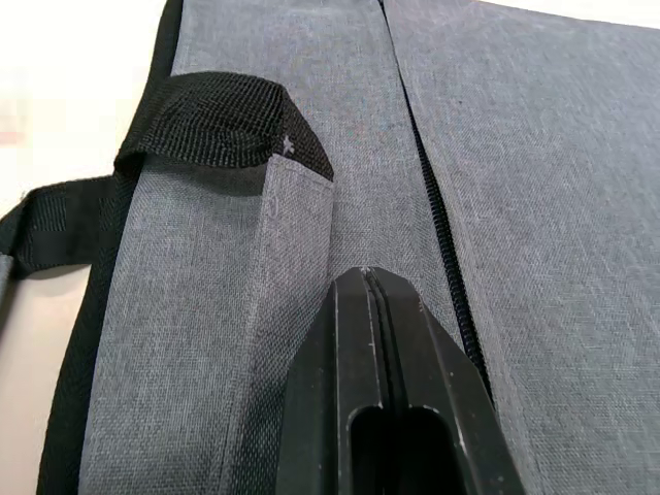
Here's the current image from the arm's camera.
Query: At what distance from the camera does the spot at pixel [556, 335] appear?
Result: 9.3 cm
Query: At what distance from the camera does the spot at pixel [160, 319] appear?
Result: 8.7 cm
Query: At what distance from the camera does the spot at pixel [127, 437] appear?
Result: 7.4 cm
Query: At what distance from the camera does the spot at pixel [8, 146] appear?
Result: 13.9 cm
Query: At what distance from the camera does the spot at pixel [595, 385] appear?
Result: 8.8 cm
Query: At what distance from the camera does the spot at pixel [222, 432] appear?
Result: 7.5 cm
